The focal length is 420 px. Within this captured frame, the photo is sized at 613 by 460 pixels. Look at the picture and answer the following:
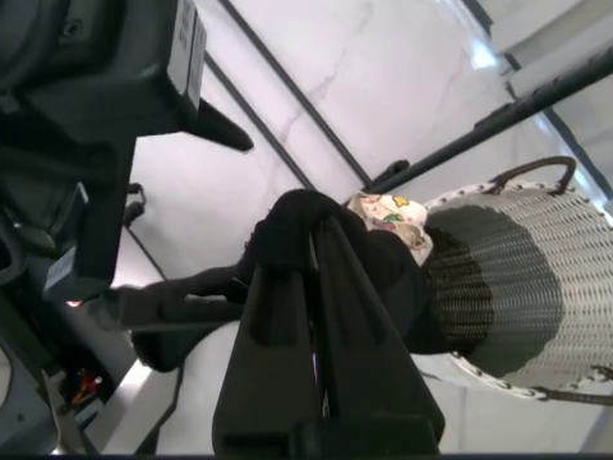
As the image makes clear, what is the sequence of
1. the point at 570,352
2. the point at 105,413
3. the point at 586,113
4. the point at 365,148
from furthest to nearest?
the point at 586,113 > the point at 365,148 > the point at 570,352 > the point at 105,413

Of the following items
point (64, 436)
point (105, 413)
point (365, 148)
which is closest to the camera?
point (64, 436)

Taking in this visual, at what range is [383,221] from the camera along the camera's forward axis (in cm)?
55.9

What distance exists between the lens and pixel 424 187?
1.18 m

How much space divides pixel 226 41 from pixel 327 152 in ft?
1.26

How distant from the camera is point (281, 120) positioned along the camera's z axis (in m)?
1.05

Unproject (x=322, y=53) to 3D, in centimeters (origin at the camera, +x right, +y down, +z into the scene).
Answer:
(4.2, -48.4, 114.2)

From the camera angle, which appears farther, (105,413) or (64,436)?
(105,413)

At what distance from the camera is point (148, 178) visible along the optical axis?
2.951 ft

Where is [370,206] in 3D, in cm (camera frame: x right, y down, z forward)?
(8.8, -3.3, 58.8)

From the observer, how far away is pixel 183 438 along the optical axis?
83.1cm

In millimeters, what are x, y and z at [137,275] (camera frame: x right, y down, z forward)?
(-266, 71, 628)

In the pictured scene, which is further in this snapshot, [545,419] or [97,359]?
[545,419]

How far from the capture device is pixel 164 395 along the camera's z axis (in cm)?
61.8

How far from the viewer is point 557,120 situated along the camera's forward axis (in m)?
1.39

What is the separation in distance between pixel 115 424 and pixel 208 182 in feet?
1.80

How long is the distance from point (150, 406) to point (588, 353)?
2.349ft

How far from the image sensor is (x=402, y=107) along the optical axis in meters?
1.21

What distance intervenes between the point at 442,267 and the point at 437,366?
17.12 inches

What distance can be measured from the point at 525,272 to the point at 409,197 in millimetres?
351

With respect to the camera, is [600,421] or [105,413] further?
[600,421]

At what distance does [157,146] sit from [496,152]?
983mm

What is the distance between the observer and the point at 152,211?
0.89m
